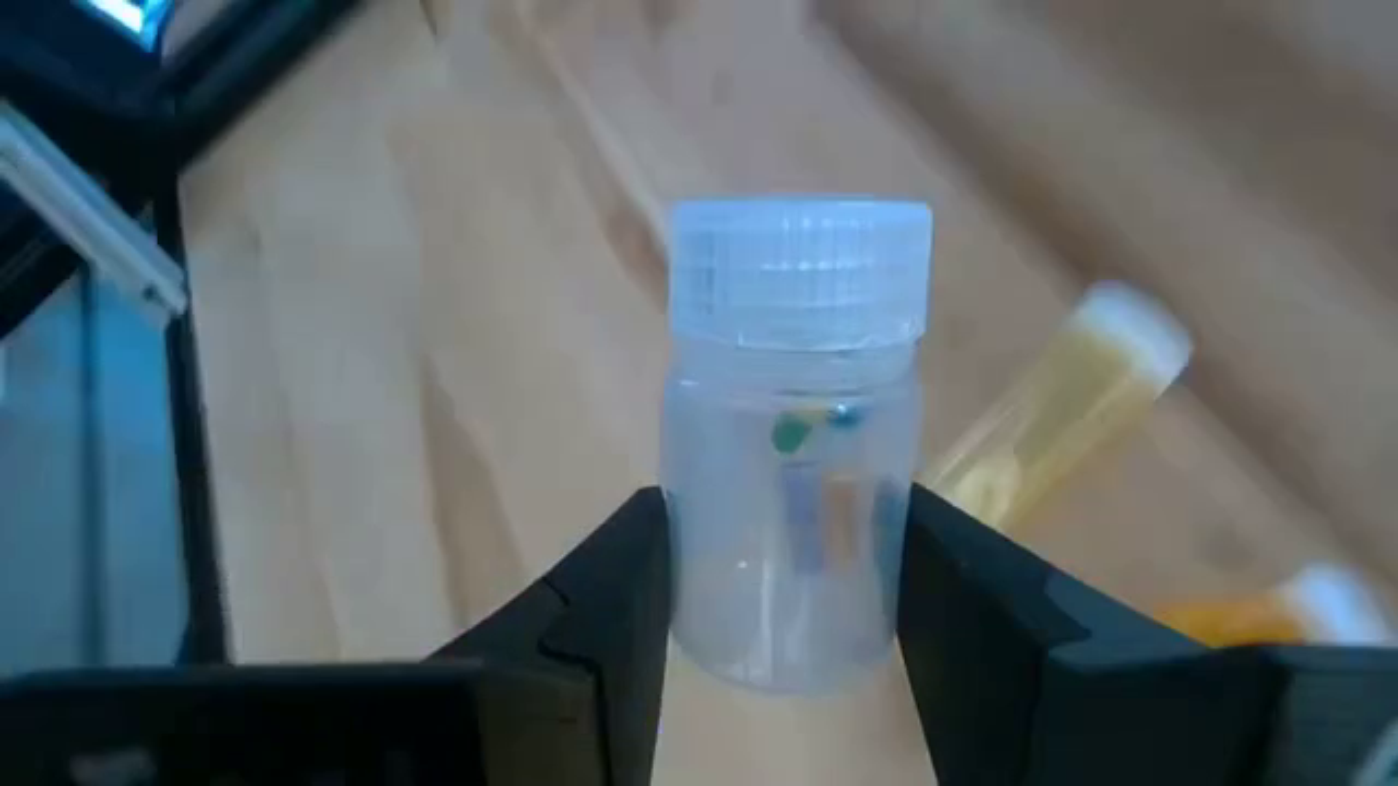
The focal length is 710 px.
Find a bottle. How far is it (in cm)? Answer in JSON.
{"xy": [798, 271], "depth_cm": 8.0}
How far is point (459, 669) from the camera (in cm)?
3.6
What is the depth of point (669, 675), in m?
0.198
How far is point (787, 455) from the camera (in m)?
0.085
